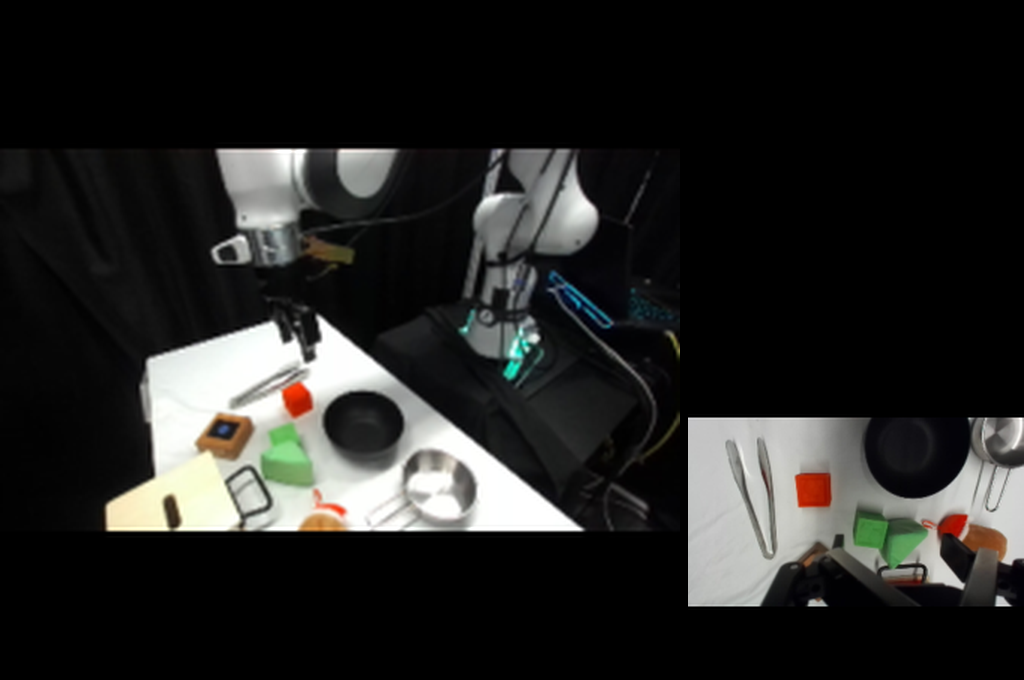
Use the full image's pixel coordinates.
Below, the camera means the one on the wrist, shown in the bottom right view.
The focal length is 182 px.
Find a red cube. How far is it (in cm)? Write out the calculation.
Pixel: (813, 490)
Endpoints: (796, 490), (829, 490)
Apparent size = 829 - 796 = 33 px
True size ≈ 5.7 cm
Distance = focal length · true size / apparent size = 182 · 5.7 / 33 = 31.4 cm
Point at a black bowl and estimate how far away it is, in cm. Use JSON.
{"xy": [916, 455], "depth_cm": 36.0}
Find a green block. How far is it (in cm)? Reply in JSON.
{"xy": [889, 535], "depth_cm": 33.8}
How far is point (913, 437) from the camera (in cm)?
35.1
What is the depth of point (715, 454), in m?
0.333
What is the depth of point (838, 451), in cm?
34.8
